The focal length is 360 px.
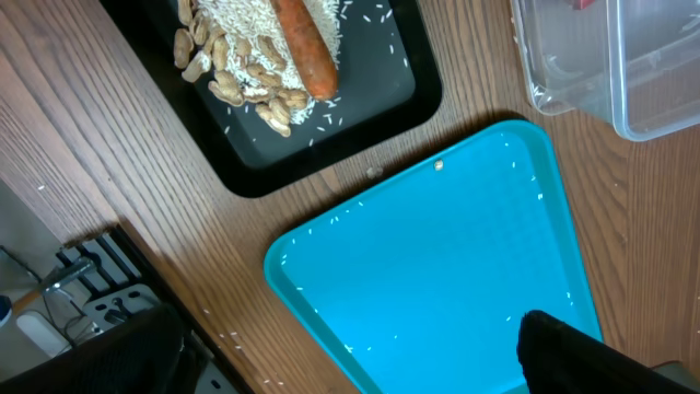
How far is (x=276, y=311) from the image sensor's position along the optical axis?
39.4 centimetres

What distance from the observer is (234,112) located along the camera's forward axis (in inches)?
11.43

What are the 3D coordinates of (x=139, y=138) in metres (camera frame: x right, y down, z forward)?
(-0.176, -0.050, 0.293)

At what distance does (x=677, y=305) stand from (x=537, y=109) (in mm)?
379

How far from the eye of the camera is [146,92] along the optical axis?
0.913ft

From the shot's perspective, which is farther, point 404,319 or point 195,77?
point 404,319

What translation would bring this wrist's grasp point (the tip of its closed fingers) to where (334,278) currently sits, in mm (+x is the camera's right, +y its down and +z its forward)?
(-17, 52, 285)

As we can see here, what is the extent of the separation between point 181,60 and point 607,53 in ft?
0.929

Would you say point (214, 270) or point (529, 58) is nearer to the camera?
point (529, 58)

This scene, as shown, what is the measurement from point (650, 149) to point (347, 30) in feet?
1.073

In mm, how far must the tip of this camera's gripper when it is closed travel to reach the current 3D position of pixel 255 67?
230

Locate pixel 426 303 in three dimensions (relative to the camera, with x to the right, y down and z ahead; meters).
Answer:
(0.087, 0.122, 0.412)

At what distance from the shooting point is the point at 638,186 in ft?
1.231

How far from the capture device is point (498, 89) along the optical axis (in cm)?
31.1

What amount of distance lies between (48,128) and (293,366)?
35.0 cm

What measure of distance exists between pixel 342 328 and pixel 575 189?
0.296m

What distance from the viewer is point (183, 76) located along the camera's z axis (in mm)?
267

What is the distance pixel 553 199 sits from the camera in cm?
36.0

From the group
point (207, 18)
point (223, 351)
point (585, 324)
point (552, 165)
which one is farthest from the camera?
point (585, 324)

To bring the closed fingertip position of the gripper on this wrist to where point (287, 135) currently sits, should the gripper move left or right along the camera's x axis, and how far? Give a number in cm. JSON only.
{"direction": "left", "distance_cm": 5.3}

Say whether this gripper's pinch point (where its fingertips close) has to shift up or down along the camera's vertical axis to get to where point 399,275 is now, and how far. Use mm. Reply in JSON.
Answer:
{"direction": "down", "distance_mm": 50}

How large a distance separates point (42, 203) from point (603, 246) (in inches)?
22.55

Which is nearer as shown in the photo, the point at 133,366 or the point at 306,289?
the point at 133,366

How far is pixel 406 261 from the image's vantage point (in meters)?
0.380

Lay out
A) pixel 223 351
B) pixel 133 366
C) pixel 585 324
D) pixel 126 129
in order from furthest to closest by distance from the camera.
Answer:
pixel 585 324, pixel 223 351, pixel 126 129, pixel 133 366

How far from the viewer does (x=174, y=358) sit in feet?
0.311

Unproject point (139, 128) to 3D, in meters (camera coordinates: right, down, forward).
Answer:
(-0.174, -0.057, 0.290)
